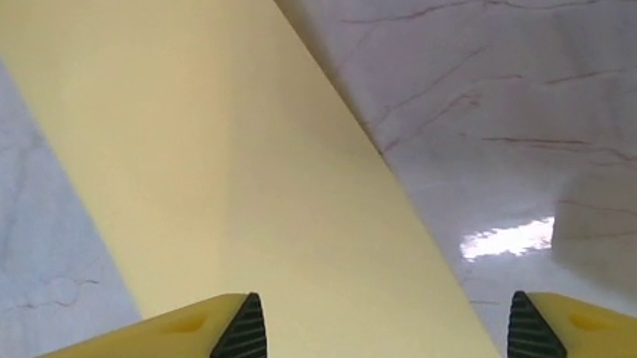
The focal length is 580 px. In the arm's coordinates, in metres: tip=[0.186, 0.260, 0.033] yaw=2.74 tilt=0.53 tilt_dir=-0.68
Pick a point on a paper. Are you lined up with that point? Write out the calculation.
Paper: at (221, 167)
Going straight down, the gripper lands at: (445, 248)
Gap right in the image ≈ -0.057 m
Gap up in the image ≈ 0.006 m
Image right, in the arm's axes = (cos(yaw), sin(yaw)) = (cos(2.74), sin(2.74)) = (-0.920, 0.391)
Image up, in the arm's axes = (-sin(yaw), cos(yaw)) = (-0.391, -0.920)
Move = gap right * image right + gap up * image up = -0.057 * (-0.920, 0.391) + 0.006 * (-0.391, -0.920) = (0.050, -0.028) m
Goal = tip + move = (0.186, 0.260) + (0.050, -0.028) = (0.236, 0.232) m
Length of the move = sqrt(0.050^2 + (-0.028)^2) = 0.057 m
Lined up (within 0.02 m)? 0.057 >= 0.02, so no
